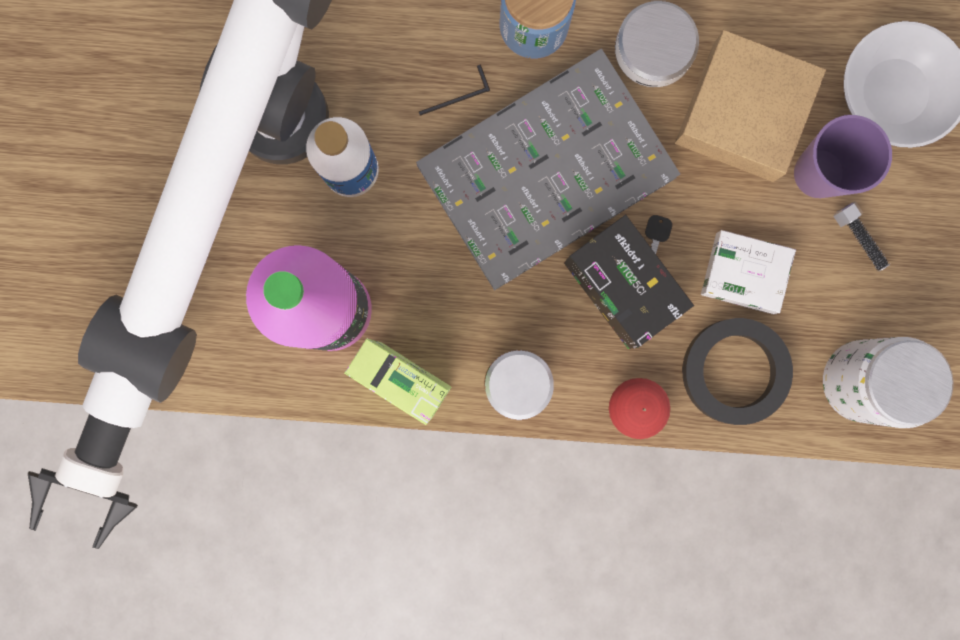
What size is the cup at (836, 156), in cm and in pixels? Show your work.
Physical size ≈ 9.5 cm
Endpoints: (796, 162), (891, 148)
Apparent size = √((891 - 796)² + (162 - 148)²) = 96 px
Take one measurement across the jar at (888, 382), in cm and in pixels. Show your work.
Physical size ≈ 8.3 cm
Endpoints: (888, 338), (888, 425)
Apparent size = 425 - 338 = 87 px
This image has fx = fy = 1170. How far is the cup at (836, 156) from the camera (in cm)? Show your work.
Depth = focal length · physical size / apparent size = 1170 · 9.5 / 96 = 115.8 cm
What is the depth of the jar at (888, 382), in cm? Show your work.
Depth = focal length · physical size / apparent size = 1170 · 8.3 / 87 = 111.6 cm
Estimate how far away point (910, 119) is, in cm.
124.8
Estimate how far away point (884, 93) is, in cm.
124.9
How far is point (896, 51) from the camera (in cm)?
124.6
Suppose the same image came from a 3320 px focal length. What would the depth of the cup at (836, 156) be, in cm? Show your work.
Depth = focal length · physical size / apparent size = 3320 · 9.5 / 96 = 328.5 cm
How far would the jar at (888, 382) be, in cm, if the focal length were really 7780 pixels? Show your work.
Depth = focal length · physical size / apparent size = 7780 · 8.3 / 87 = 742.2 cm
